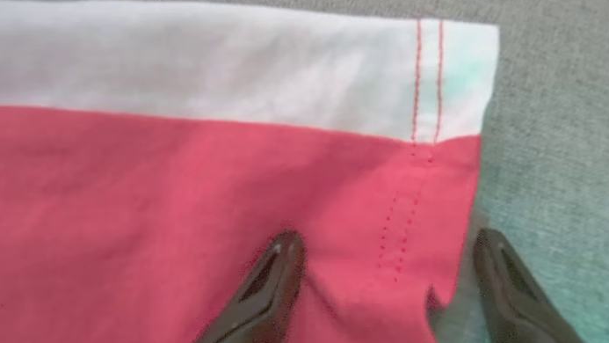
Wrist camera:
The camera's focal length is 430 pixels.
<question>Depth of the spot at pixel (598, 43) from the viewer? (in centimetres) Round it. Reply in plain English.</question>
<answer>Seen from the camera, the spot at pixel (598, 43) lies at a depth of 15 cm.</answer>
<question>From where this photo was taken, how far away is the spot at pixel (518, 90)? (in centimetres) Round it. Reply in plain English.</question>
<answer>The spot at pixel (518, 90) has a depth from the camera of 14 cm.</answer>
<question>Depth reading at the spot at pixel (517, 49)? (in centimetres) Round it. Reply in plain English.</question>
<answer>By my estimate, the spot at pixel (517, 49) is 15 cm from the camera.</answer>
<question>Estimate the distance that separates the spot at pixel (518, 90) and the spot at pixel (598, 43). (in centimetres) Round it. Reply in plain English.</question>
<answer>The estimated distance from the spot at pixel (598, 43) to the spot at pixel (518, 90) is 4 cm.</answer>
